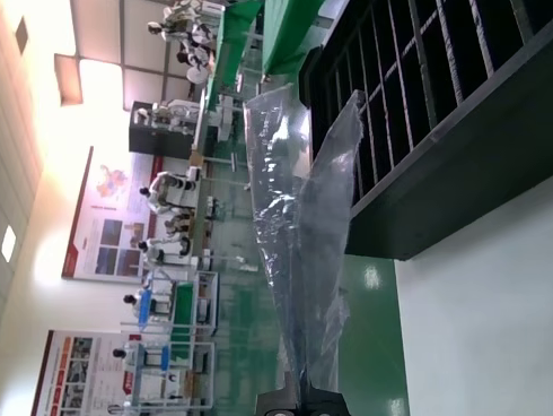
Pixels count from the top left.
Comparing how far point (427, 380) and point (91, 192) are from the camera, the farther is point (91, 192).
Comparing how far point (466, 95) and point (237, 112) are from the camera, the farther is point (237, 112).
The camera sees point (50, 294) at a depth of 23.3 ft.
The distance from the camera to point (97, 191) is 25.8 ft.
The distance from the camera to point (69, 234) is 24.6 ft.
